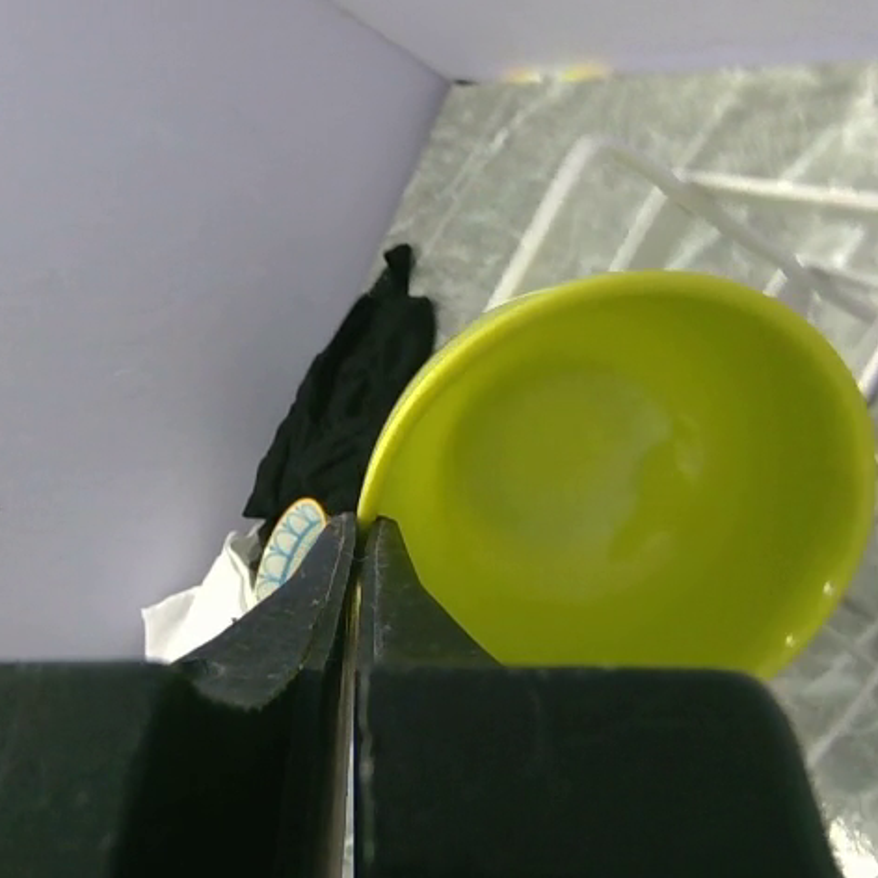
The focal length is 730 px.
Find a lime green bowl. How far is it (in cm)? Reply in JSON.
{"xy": [625, 473], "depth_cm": 18.8}
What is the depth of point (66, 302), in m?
0.652
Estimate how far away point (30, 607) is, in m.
0.758
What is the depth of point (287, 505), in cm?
62.4
